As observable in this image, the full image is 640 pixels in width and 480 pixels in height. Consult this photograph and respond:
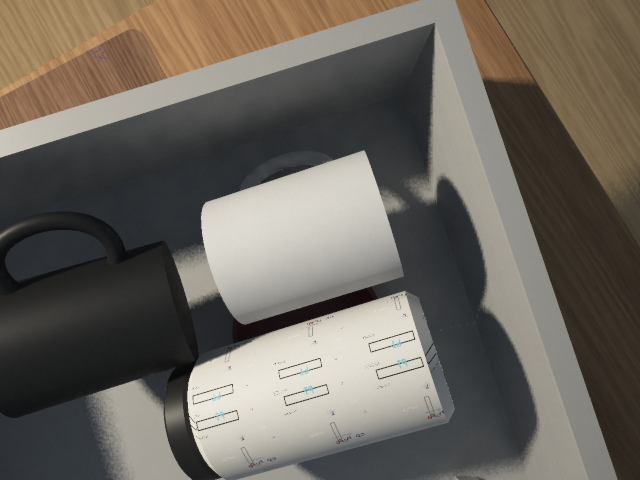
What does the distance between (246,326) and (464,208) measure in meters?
0.165

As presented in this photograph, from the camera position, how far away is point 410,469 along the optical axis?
38.3 cm

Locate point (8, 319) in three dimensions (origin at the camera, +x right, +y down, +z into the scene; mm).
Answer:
(-159, 41, 276)

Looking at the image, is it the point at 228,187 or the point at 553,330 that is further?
the point at 228,187

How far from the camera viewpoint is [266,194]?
0.985 ft

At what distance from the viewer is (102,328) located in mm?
280

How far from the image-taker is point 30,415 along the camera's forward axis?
38.5 centimetres

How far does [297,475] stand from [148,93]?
0.273 metres

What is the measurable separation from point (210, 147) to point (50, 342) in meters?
0.166

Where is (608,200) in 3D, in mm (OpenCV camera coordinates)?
(212, -29, 397)

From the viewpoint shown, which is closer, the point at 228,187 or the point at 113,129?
the point at 113,129

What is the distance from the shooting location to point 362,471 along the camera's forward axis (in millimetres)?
383

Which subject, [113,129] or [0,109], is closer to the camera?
[113,129]

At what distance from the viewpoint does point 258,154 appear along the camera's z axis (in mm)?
395

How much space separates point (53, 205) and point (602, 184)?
3.938 ft

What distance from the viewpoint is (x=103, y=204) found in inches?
15.47

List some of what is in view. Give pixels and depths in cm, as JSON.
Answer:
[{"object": "jar", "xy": [307, 391], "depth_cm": 28.0}]

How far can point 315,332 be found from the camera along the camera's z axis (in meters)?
0.297
